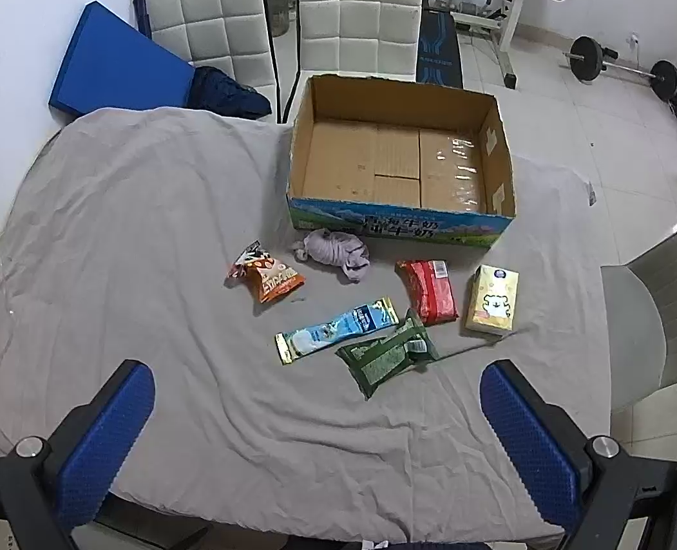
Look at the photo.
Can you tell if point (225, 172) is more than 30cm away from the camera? Yes.
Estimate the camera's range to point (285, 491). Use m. 0.433m.
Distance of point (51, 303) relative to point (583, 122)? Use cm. 215.2cm.
